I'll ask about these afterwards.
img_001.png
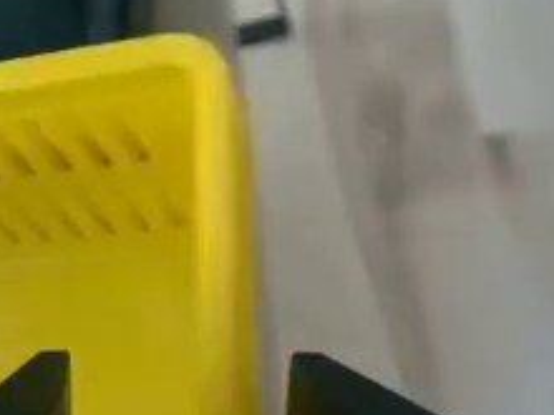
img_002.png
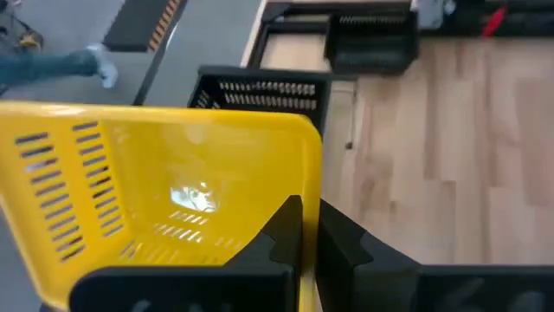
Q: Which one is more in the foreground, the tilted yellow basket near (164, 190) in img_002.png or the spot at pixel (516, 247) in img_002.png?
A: The tilted yellow basket near (164, 190) in img_002.png, I think.
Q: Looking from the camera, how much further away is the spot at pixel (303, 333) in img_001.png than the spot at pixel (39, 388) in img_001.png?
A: That's about 239 mm.
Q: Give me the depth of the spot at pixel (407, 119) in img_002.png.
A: Looks like 467 mm.
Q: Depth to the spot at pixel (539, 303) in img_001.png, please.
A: Close to 316 mm.
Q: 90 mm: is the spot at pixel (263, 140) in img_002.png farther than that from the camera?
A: Yes
